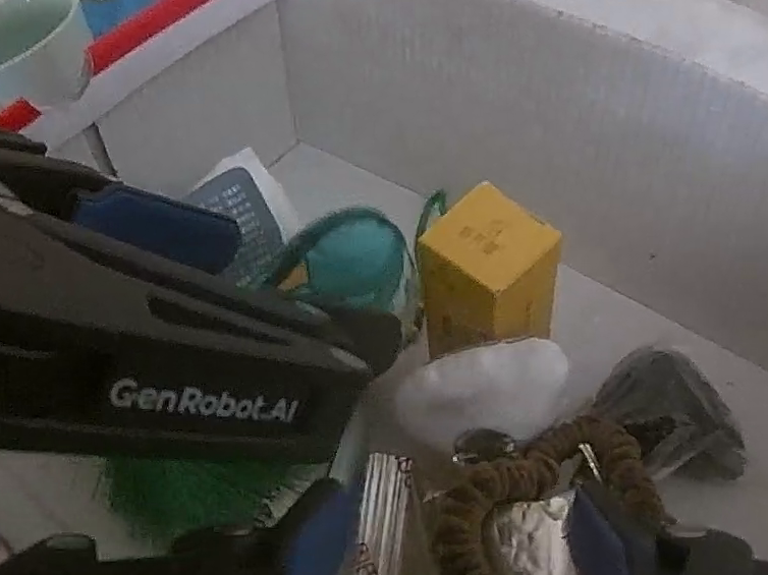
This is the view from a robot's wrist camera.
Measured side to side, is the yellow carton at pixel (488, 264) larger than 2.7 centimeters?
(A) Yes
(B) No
(A) Yes
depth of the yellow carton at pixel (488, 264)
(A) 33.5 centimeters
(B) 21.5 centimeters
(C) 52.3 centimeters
(B) 21.5 centimeters
